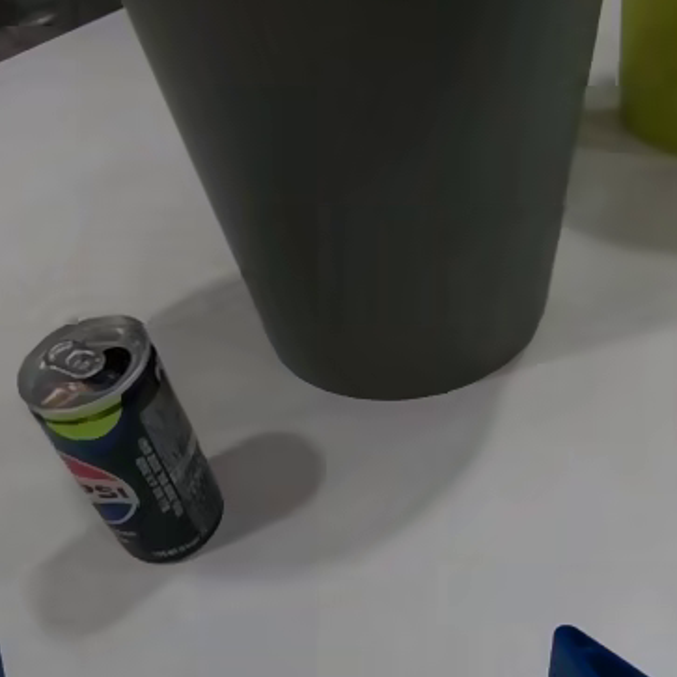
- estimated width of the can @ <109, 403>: 0.05 m
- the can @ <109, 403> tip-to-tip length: 0.11 m
